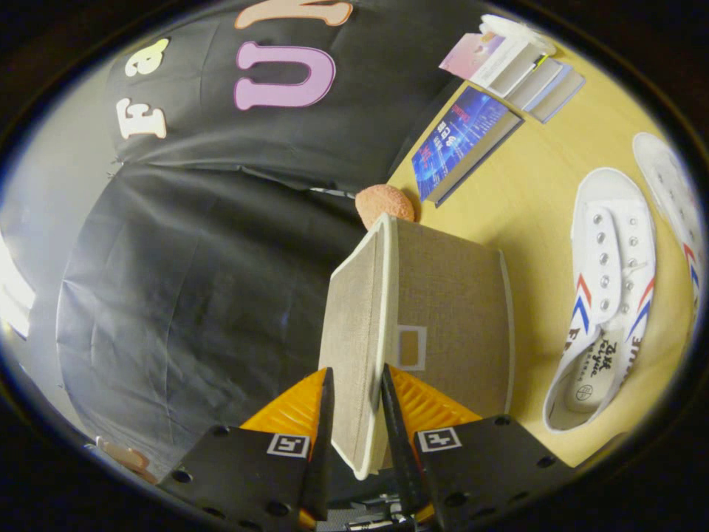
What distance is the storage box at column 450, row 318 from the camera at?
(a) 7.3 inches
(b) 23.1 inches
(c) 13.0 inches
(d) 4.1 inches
a
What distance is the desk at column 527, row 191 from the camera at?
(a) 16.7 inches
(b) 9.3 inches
b
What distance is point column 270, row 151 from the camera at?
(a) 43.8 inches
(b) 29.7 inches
b
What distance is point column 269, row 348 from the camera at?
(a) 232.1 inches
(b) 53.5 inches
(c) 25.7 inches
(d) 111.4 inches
c
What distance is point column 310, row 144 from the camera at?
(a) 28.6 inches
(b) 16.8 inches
a
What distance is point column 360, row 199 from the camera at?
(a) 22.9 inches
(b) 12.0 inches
a
